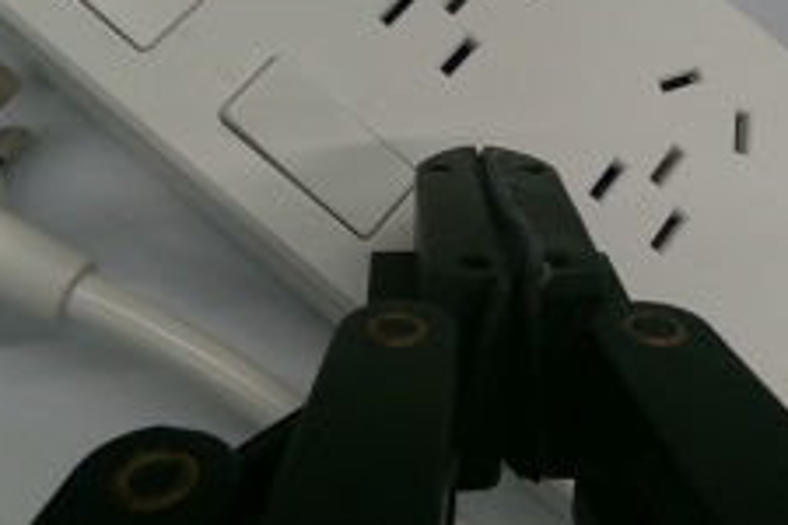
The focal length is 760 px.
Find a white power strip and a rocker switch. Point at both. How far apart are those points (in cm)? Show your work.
White power strip: at (439, 12), depth ~ 12.3 cm
Rocker switch: at (316, 145), depth ~ 11.4 cm
Difference in the image plane ~ 2.9 cm
Depth difference = 12.3 - 11.4 = 0.9 cm
Total distance = sqrt(difference in the image plane**2 + depth difference**2) = sqrt(2.9**2 + 0.9**2) = 3.0 cm
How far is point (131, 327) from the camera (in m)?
0.11
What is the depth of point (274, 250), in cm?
11.2
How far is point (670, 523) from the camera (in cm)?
6.0
